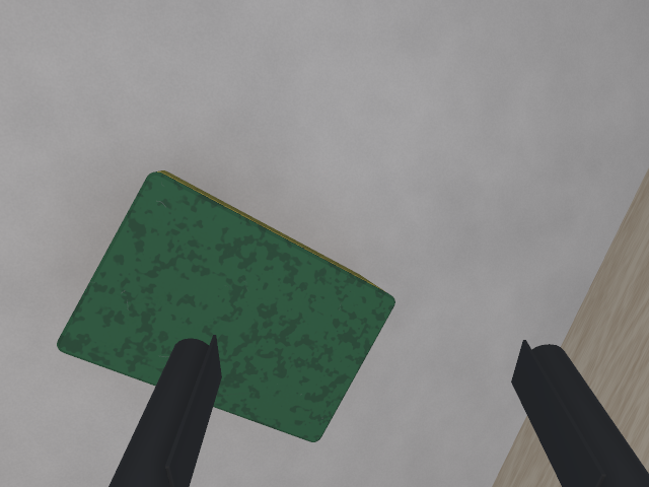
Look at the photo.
[request] What's the distance from my viewpoint to the spot at pixel x=153, y=381? Report lengths in inches. No need to be exact. Answer in JSON.
[reply] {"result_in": 5}
[request] i need the depth for the spot at pixel x=609, y=405
Report lengths in inches. No need to be exact. Answer in JSON.
[reply] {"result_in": 14}
[request] Measure how far the spot at pixel x=379, y=394 and the sponge at x=232, y=293 are from each other. Report lengths in inches. No need to be exact. Answer in JSON.
[reply] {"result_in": 4}
[request] I need to know: is the sponge at x=232, y=293 over 7 inches from the camera? Answer in JSON.
[reply] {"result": false}
[request] Of the spot at pixel x=379, y=394 and the spot at pixel x=116, y=277, which sits deeper in the scene? Answer in JSON.
[reply] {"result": "spot at pixel x=379, y=394"}
[request] What is the depth value of the spot at pixel x=409, y=475? Report lengths in inches. No need to be exact. Answer in JSON.
[reply] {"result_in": 8}
